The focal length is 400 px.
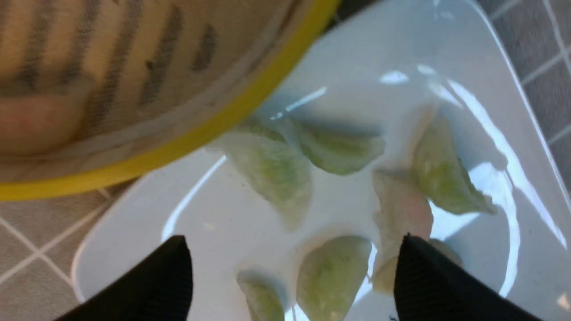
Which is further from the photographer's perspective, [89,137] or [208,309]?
[208,309]

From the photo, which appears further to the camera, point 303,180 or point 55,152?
point 303,180

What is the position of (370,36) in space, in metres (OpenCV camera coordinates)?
(0.039, -0.060, 0.188)

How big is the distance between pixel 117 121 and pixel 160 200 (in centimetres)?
4.8

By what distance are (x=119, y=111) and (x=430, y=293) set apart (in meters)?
0.13

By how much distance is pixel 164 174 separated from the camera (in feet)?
0.61

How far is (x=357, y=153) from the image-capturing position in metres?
0.21

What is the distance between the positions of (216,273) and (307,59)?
0.12 meters

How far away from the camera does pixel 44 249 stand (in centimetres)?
20.2

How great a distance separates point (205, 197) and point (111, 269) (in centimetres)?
5.5

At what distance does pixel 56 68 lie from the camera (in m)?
0.15

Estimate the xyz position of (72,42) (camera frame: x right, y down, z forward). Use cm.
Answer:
(-8.0, -4.6, 15.1)

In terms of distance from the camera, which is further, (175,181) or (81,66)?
(175,181)

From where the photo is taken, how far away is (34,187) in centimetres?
12.0

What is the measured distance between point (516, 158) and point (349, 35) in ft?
0.40

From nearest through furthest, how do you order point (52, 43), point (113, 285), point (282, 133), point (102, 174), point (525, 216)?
point (113, 285)
point (102, 174)
point (52, 43)
point (282, 133)
point (525, 216)

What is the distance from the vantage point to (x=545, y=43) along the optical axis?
214 millimetres

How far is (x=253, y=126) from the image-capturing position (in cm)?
18.1

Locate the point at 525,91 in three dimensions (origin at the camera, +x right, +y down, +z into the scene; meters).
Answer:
(0.129, -0.040, 0.220)

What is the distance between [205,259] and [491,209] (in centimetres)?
16.5

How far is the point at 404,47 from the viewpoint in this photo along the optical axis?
0.20m

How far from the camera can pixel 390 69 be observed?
0.649 feet

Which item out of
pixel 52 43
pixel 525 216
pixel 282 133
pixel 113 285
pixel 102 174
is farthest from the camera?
pixel 525 216
